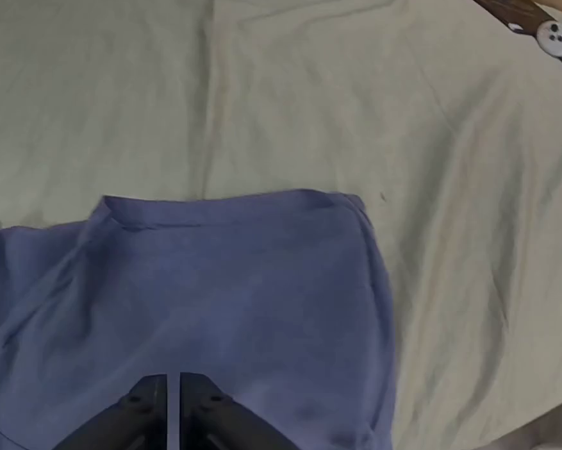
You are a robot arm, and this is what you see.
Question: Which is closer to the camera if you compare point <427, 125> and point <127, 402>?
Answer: Point <127, 402>

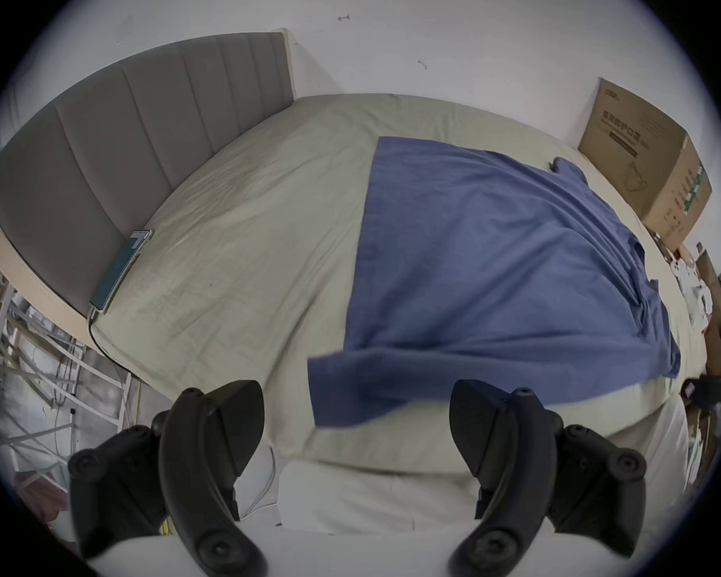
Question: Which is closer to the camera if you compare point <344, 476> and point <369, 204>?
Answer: Point <344, 476>

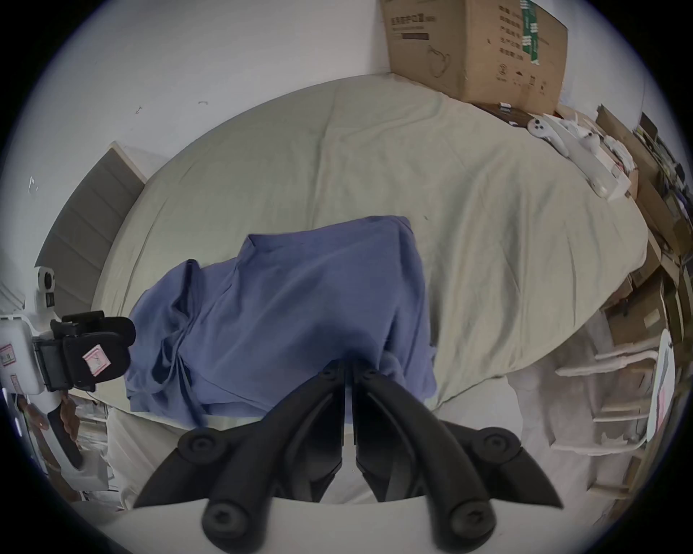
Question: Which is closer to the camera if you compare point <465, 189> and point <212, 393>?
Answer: Point <212, 393>

